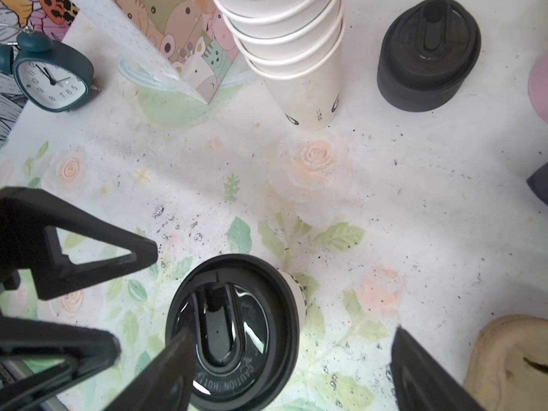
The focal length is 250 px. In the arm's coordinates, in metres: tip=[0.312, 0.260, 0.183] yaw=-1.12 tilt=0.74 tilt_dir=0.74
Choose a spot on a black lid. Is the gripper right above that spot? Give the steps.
Black lid: pixel (233, 301)
Going straight down, the gripper lands at: (335, 292)
Error right in the picture ≈ -0.053 m
Error up in the picture ≈ 0.005 m (measured parallel to the ground, though from here the point appears below the landing spot)
Picture right, in the arm's axes = (cos(yaw), sin(yaw)) = (cos(-1.12), sin(-1.12)) = (0.436, -0.900)
Picture up, in the arm's axes = (-sin(yaw), cos(yaw)) = (0.900, 0.436)
Move = error right × picture right + error up × picture up = -0.053 × (0.436, -0.900) + 0.005 × (0.900, 0.436) = (-0.019, 0.050) m
Goal = tip + move = (0.312, 0.260) + (-0.019, 0.050) = (0.293, 0.310) m
Length of the move = √((-0.019)² + 0.050²) = 0.053 m
Lined up (within 0.02 m)? 0.053 ≥ 0.02, so no
